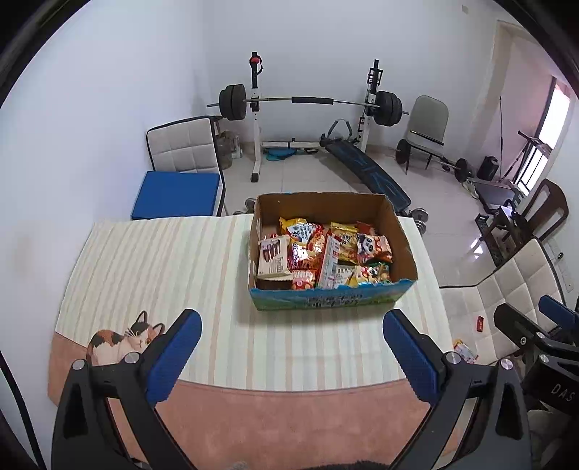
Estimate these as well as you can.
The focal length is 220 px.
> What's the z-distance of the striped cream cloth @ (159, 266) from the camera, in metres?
0.517
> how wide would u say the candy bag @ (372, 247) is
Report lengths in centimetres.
5.6
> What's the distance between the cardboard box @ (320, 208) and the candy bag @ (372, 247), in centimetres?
16.1
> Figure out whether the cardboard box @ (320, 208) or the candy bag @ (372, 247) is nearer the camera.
candy bag
